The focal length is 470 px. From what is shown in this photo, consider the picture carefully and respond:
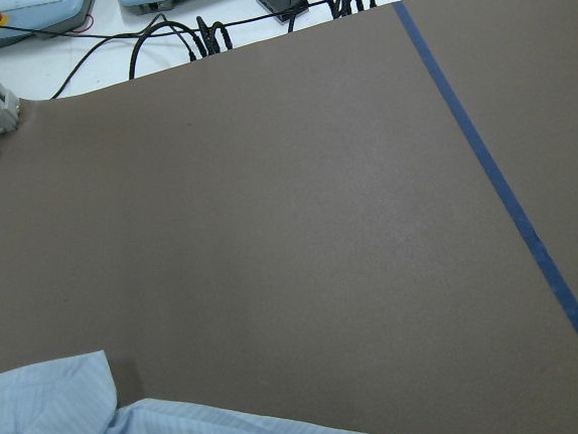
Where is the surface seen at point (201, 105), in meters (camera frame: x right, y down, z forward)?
(-0.078, -0.101, 0.423)

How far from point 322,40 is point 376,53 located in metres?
0.054

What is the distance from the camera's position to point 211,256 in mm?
341

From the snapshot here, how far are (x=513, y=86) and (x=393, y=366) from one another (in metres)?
0.248

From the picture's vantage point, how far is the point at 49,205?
0.391 meters

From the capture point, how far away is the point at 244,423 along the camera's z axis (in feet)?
0.907

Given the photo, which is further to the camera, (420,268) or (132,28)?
(132,28)

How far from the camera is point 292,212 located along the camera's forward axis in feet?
1.142

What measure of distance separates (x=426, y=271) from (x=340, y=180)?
3.75 inches

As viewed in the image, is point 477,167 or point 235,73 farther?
point 235,73

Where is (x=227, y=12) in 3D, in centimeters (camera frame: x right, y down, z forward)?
(-8.6, -28.6, 65.6)

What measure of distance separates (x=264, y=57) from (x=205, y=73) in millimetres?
57

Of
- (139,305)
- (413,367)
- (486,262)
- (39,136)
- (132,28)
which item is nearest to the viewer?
(413,367)

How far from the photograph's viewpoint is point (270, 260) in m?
0.331

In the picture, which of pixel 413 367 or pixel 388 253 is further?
pixel 388 253

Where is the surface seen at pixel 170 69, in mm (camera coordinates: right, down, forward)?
(-114, -142, 454)

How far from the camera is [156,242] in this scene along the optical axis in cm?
35.5

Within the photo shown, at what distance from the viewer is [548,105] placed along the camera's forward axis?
35.8cm

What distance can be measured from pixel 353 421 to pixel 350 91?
264 millimetres

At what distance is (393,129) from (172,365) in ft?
0.789

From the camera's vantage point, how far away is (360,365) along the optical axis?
284mm

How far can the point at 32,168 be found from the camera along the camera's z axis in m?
0.416

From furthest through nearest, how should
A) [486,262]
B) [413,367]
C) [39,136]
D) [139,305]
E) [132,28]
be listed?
[132,28]
[39,136]
[139,305]
[486,262]
[413,367]
